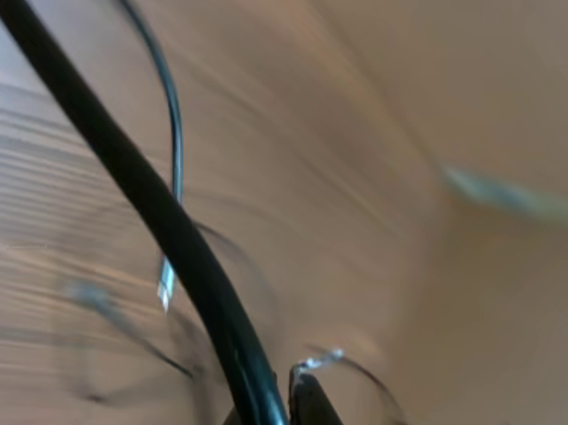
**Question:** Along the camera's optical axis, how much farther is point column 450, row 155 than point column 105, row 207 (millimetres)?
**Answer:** Around 453 mm, I think.

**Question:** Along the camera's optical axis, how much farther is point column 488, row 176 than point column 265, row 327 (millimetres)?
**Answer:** Around 249 mm, I think.

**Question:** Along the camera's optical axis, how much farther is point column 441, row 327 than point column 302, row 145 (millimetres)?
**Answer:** Around 407 mm, I think.

